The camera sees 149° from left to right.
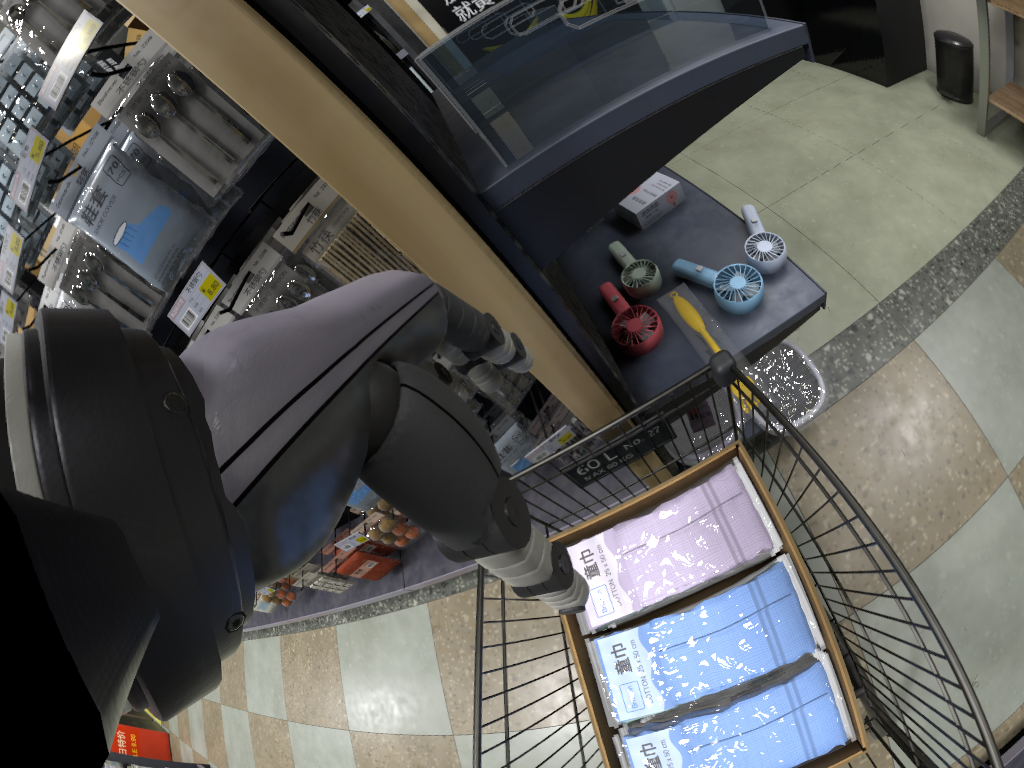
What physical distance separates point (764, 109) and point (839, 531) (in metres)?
2.03

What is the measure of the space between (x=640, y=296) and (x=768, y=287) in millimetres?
235

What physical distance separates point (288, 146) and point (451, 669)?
4.496 ft

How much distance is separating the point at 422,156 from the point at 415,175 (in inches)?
1.08

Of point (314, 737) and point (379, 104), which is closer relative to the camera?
point (379, 104)

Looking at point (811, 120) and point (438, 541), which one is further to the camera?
point (811, 120)

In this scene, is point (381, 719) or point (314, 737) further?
point (314, 737)

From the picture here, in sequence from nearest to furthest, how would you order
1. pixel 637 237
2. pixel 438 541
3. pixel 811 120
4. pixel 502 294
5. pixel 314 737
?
pixel 438 541, pixel 502 294, pixel 637 237, pixel 314 737, pixel 811 120

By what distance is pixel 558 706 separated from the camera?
2.672ft

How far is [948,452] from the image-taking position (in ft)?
1.74

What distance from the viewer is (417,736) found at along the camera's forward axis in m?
0.94

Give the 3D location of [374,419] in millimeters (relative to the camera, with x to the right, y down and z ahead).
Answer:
(-27, 7, 73)

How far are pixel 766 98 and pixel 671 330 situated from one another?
6.733 ft

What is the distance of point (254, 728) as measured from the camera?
1322 mm

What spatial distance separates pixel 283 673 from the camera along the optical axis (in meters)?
1.41

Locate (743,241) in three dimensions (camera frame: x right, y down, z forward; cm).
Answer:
(42.9, -26.4, 60.8)

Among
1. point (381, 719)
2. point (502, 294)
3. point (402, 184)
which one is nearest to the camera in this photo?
point (402, 184)

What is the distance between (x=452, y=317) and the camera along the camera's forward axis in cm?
13.6

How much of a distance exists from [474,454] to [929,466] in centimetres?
116.4

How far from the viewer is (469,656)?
1.03 metres

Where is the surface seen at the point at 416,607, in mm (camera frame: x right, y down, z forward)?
(-343, 803, 1226)

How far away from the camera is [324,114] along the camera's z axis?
0.583 feet

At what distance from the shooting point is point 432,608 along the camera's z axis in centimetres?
119.0
